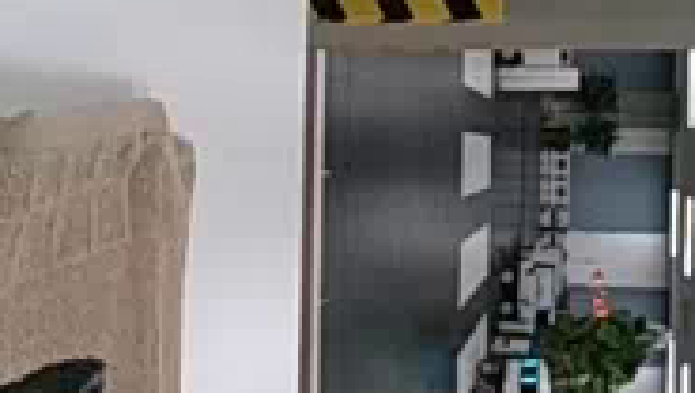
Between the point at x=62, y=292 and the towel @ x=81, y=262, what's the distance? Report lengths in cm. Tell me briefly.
Straight-line distance, the point at x=62, y=292 to the towel @ x=81, y=262: 1.7 centimeters.
